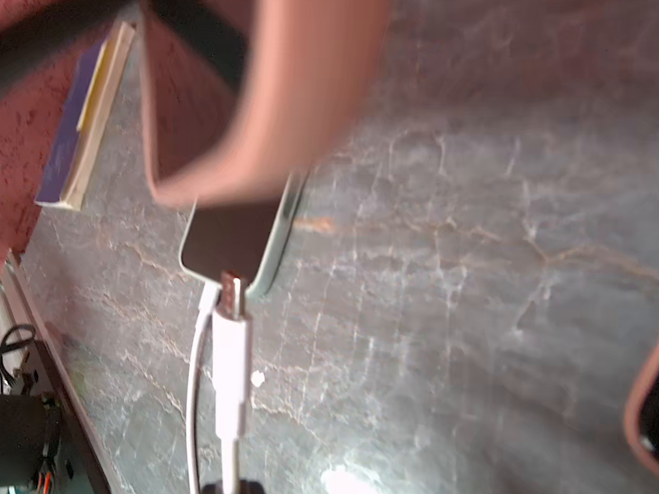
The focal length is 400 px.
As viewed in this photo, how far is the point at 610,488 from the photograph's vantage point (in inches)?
4.88

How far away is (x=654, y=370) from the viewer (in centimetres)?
12.0

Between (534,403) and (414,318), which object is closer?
(534,403)

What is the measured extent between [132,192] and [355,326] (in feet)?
0.771

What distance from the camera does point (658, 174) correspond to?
142 millimetres

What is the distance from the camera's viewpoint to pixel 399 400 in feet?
0.507

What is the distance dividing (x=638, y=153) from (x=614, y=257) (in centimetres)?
3.0

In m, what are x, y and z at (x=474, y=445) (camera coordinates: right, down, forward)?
(0.044, 0.059, 0.140)

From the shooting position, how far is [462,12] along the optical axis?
0.187 meters

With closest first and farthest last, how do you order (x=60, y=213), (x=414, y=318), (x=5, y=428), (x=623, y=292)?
(x=623, y=292) → (x=414, y=318) → (x=5, y=428) → (x=60, y=213)

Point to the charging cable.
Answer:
[229, 360]

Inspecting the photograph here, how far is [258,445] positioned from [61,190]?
13.57 inches

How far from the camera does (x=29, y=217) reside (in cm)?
47.5

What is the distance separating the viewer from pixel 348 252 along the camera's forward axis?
0.603 ft

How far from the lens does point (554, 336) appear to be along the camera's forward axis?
0.140m

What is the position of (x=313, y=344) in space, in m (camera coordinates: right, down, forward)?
(-0.008, 0.040, 0.180)

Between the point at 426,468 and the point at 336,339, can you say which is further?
the point at 336,339

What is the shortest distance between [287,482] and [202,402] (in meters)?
0.065
